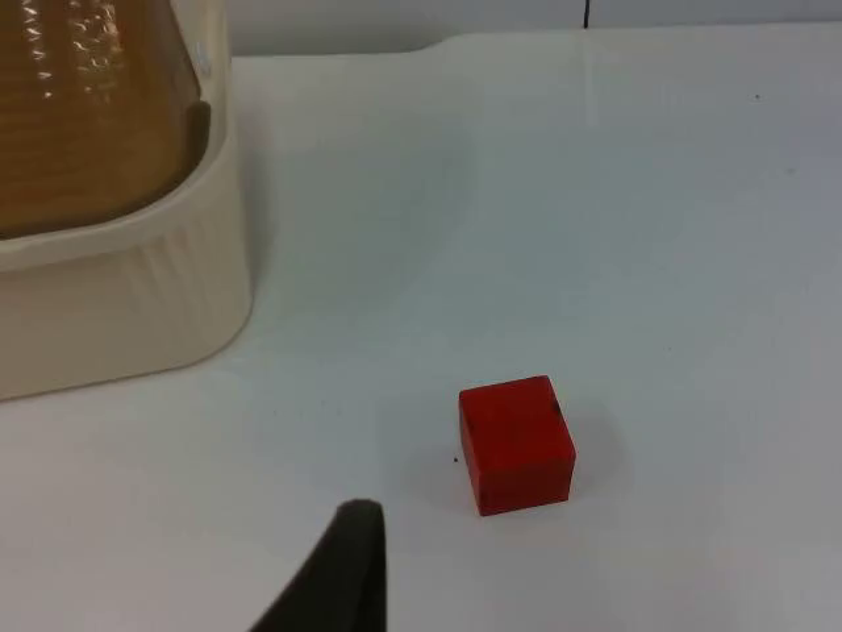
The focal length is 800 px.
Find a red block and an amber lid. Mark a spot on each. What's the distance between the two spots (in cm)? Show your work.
Red block: pixel (516, 444), depth: about 39.8 cm
Amber lid: pixel (79, 119), depth: about 39.5 cm
Offset across the image: about 26.7 cm
Depth offset = 39.8 - 39.5 = 0.3 cm
Distance = sqrt(offset across the image^2 + depth offset^2) = sqrt(26.7^2 + 0.3^2) = 26.7 cm
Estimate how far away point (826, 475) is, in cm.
43.0
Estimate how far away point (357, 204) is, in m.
0.594
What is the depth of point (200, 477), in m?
0.452
